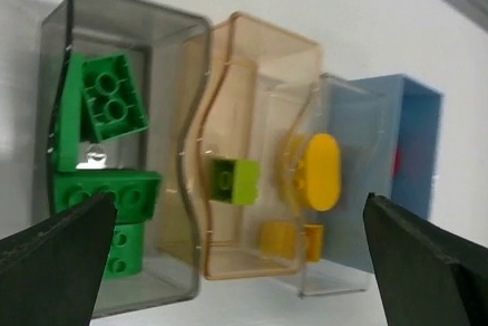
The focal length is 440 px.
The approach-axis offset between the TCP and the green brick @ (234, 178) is 10.2 centimeters.
